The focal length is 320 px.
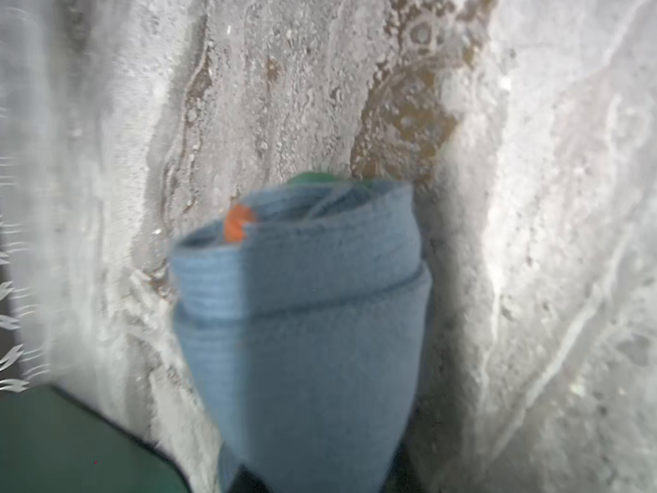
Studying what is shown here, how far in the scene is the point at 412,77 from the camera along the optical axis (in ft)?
0.258

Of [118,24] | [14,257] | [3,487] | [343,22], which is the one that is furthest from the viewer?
[14,257]

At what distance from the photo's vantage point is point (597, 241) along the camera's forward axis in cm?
6.5

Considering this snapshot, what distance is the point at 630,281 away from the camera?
0.063 m

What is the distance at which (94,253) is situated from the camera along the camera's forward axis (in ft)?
0.734

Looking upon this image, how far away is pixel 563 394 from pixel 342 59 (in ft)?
0.316

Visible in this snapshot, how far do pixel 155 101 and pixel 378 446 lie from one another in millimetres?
159

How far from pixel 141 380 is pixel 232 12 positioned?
20.8 centimetres

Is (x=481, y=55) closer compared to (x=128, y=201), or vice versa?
(x=481, y=55)

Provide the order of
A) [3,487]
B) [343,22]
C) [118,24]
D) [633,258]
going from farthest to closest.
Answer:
[3,487]
[118,24]
[343,22]
[633,258]

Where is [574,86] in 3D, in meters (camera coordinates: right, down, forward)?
(0.049, -0.030, 0.061)

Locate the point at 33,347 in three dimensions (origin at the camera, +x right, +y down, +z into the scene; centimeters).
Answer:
(-33.5, 10.6, 37.8)

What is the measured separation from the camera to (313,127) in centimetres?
9.9

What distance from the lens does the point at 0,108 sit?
12.01 inches

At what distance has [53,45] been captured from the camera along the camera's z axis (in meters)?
0.207

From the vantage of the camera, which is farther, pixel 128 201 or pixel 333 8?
pixel 128 201

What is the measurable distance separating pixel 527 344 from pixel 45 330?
1.393 feet

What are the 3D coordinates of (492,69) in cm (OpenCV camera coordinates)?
(3.7, -3.7, 6.8)

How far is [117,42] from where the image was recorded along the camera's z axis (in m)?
0.159

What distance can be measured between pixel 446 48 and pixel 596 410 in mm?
83

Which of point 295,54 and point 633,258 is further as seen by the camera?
point 295,54

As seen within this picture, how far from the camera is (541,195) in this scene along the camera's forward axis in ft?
0.225

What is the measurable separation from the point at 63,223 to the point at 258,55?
23.6 centimetres
